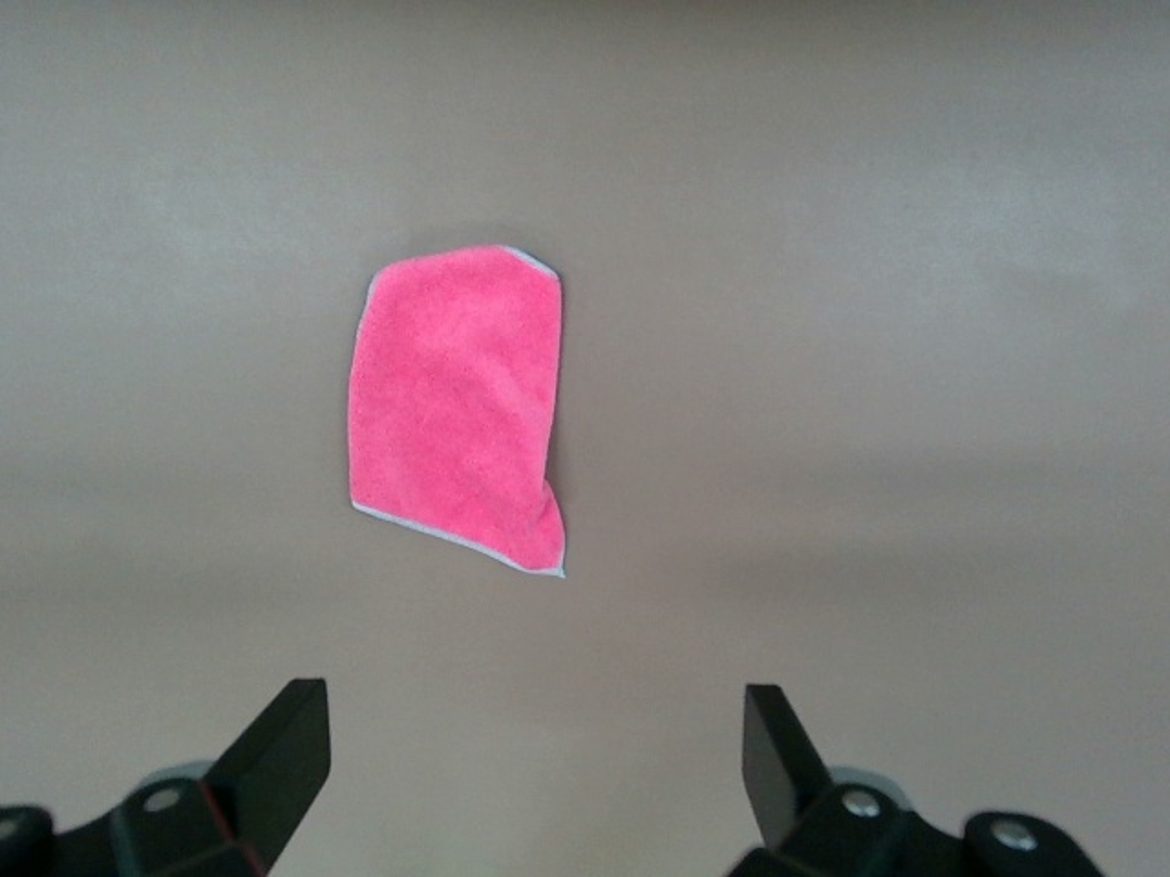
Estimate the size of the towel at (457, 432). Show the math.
Physical size ≈ 23.2 cm
Edges: (457, 251), (457, 541)
Size in the image = 541 − 251 = 290 px
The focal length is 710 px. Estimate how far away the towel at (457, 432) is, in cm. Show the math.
Distance = focal length × physical size / size in the image = 710 × 23.2 / 290 = 56.8 cm
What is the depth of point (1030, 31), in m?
0.53
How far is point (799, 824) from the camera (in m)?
0.10
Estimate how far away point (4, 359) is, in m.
0.55
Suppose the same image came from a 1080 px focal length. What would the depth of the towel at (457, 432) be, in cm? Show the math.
Distance = focal length × physical size / size in the image = 1080 × 23.2 / 290 = 86.4 cm
